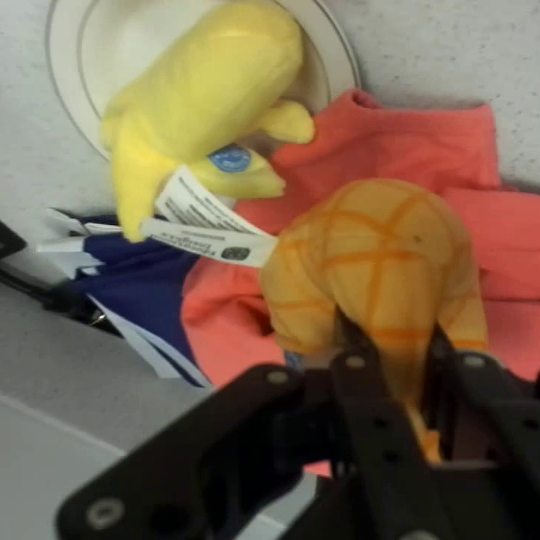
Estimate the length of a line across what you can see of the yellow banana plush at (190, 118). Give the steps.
Physical size ~ 9.2 cm
Edge pixels: (105, 146), (292, 86)
Size in the image = sqrt((292 - 105)**2 + (146 - 86)**2) = 196 px
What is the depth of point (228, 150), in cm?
25.4
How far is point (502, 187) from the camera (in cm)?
28.6
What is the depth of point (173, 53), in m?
0.232
